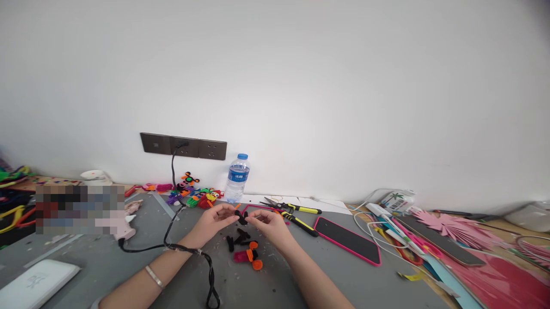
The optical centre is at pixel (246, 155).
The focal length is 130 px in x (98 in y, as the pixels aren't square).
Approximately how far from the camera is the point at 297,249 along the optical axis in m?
0.258

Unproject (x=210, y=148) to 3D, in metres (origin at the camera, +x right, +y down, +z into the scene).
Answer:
(-0.110, -0.027, 0.410)

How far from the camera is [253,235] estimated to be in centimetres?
34.6

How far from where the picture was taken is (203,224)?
299 millimetres

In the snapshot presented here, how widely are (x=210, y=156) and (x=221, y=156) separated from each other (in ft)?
0.113

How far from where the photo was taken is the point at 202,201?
1.357ft

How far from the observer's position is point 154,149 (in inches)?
16.50

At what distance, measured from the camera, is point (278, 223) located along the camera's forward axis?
0.292 metres

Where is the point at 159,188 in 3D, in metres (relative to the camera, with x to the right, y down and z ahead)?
(-0.295, 0.154, 0.458)

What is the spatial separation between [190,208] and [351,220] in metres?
0.524

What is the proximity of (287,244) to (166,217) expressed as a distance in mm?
327

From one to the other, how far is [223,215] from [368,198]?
570mm

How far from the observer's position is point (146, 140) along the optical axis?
0.400 m

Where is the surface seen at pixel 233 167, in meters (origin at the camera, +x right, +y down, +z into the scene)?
(-0.038, 0.052, 0.409)

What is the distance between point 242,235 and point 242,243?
0.020 m

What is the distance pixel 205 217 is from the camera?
1.024 feet

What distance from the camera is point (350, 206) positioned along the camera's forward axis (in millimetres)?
516
